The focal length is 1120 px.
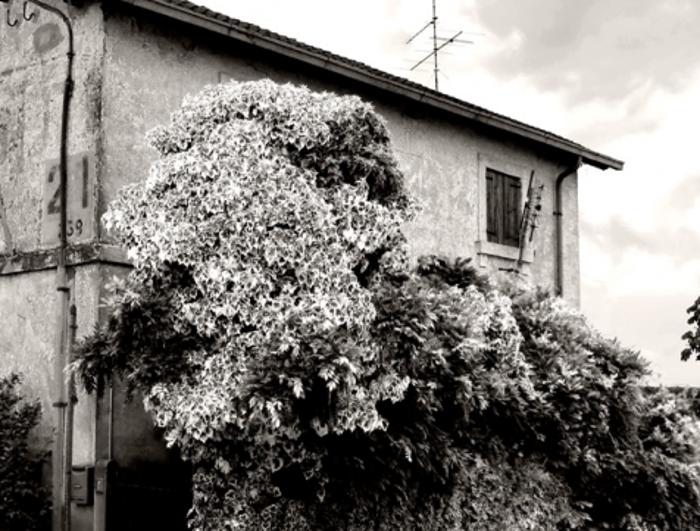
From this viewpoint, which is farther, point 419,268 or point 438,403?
point 419,268

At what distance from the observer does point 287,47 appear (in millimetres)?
13885

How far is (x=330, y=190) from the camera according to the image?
10.8m

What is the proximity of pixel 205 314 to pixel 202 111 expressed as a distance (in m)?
2.07

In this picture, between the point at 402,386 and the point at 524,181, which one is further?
the point at 524,181

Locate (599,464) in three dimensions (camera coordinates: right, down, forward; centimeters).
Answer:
(312, 249, 1428)

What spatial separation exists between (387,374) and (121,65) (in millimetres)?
4841

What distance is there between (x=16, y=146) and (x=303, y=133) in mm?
4039

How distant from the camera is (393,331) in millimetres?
10303

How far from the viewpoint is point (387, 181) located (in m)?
11.2

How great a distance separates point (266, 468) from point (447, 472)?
7.39ft

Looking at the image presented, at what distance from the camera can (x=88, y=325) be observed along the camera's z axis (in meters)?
11.6

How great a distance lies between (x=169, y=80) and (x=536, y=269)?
8.26 m

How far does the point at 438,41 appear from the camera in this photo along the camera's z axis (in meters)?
18.4

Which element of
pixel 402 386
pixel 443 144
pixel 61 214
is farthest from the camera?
pixel 443 144

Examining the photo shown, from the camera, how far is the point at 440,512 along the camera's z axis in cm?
1197

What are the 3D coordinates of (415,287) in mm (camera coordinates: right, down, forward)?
(622, 213, 10817)

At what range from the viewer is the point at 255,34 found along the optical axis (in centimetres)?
1343

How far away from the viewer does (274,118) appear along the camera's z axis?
10754mm

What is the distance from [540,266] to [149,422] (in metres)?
9.19

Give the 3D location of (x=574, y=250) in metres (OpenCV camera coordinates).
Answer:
(3.86, -0.25, 19.83)

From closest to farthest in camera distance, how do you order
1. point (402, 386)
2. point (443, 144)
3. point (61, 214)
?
point (402, 386) < point (61, 214) < point (443, 144)
